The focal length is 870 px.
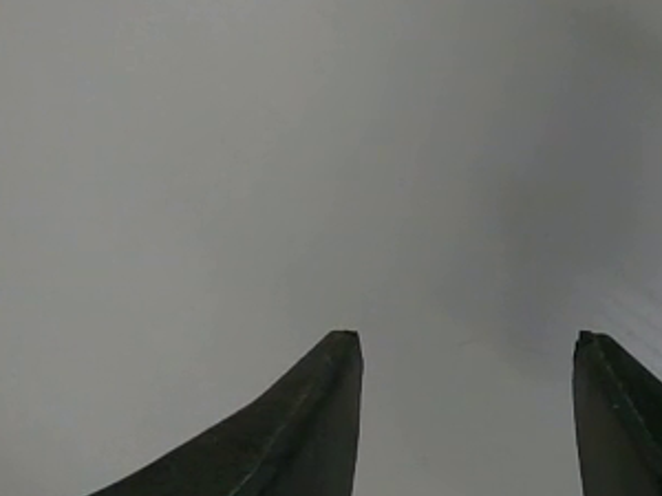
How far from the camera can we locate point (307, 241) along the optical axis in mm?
272

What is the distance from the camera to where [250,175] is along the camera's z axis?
276 millimetres

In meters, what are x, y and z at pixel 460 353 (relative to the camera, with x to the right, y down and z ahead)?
(0.038, 0.031, 0.255)

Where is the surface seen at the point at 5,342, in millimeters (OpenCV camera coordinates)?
(-124, 37, 364)

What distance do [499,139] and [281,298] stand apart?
0.093 m

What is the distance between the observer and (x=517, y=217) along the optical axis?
23.2 cm

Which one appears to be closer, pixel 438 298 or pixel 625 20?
pixel 625 20

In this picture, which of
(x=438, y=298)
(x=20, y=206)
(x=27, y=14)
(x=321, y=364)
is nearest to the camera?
(x=321, y=364)

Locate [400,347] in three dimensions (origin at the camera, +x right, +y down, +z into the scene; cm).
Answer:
(2.2, 3.0, 26.5)

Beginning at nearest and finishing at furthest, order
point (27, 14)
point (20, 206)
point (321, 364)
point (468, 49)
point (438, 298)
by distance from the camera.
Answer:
point (321, 364)
point (468, 49)
point (438, 298)
point (27, 14)
point (20, 206)

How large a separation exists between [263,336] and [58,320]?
93mm

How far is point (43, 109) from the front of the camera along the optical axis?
31.5 cm

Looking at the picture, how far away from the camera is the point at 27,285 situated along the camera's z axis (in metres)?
0.347

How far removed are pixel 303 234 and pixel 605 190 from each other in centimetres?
9.7

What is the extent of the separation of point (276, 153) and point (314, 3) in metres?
0.047

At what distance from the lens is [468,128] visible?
0.762ft

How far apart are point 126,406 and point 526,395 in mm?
159

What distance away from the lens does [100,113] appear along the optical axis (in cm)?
30.2

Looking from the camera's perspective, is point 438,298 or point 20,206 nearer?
point 438,298

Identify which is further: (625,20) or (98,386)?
(98,386)

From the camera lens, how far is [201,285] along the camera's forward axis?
300mm

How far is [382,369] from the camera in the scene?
0.889 ft

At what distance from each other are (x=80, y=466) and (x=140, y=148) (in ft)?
0.457
